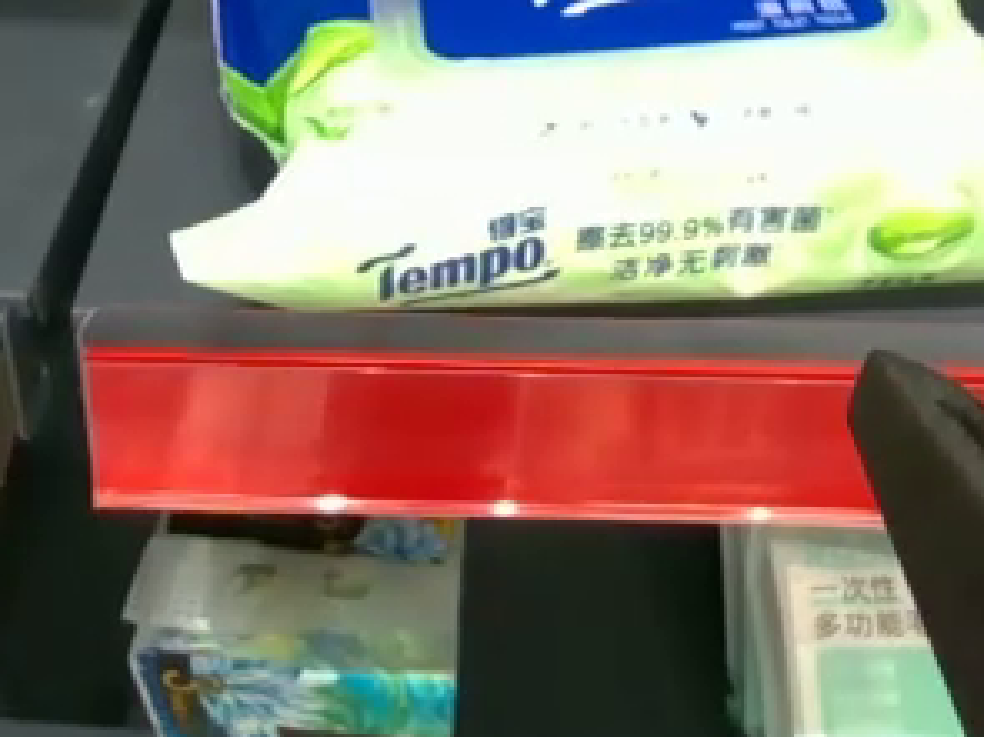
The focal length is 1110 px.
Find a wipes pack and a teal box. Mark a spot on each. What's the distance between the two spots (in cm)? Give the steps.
Wipes pack: at (675, 105), depth ≈ 21.6 cm
Teal box: at (291, 638), depth ≈ 44.7 cm
Gap across the image ≈ 17.2 cm
Depth gap = 44.7 − 21.6 = 23.1 cm
Total distance = √(gap across the image² + depth gap²) = √(17.2² + 23.1²) = 28.8 cm
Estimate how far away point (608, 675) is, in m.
0.639
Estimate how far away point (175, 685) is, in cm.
46.4
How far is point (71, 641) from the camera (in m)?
0.658
